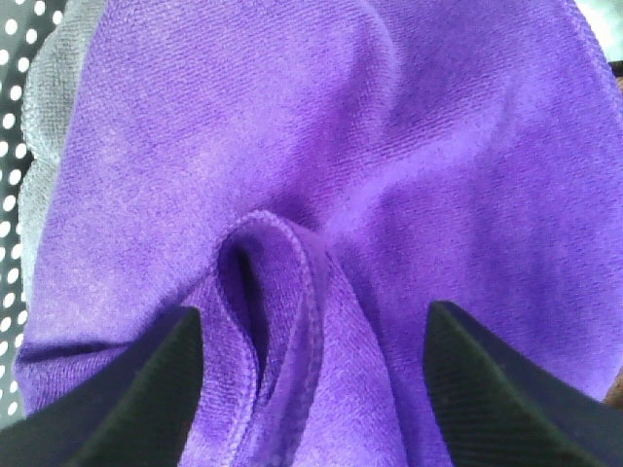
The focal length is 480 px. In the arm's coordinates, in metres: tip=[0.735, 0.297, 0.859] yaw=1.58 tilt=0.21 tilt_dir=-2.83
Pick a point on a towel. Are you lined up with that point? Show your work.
Towel: at (308, 170)
Spot straight below the gripper: (309, 338)
Offset right in the picture ≈ -0.004 m
Offset up in the picture ≈ 0.039 m
Picture right, in the arm's axes = (cos(yaw), sin(yaw)) = (cos(1.58), sin(1.58)) = (-0.009, 1.000)
Picture up, in the arm's axes = (-sin(yaw), cos(yaw)) = (-1.000, -0.009)
Move = offset right × picture right + offset up × picture up = -0.004 × (-0.009, 1.000) + 0.039 × (-1.000, -0.009) = (-0.039, -0.004) m
Goal = tip + move = (0.735, 0.297) + (-0.039, -0.004) = (0.696, 0.293) m
Length of the move = √((-0.039)² + (-0.004)²) = 0.039 m
Lined up (within 0.02 m)? 0.039 ≥ 0.02, so no
